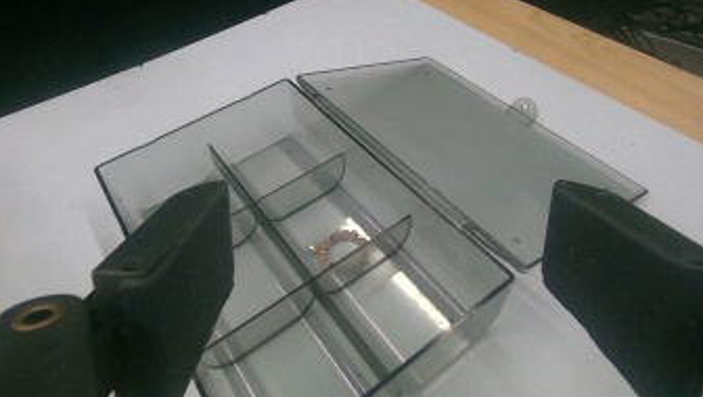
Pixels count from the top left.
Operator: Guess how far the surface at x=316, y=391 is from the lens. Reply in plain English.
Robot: Around 8.1 inches.
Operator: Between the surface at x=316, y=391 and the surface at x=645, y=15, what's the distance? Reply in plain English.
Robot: It's about 77.0 inches.
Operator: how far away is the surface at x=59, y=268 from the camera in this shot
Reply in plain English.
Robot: Close to 10.1 inches.
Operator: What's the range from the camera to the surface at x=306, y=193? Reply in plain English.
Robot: Approximately 10.5 inches.
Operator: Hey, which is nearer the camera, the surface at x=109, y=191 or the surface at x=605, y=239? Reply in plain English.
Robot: The surface at x=605, y=239 is closer.
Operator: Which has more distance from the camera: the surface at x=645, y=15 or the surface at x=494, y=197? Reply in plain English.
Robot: It's the surface at x=645, y=15.
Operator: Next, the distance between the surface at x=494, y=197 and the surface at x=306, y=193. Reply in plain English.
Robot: My estimate is 4.4 inches.
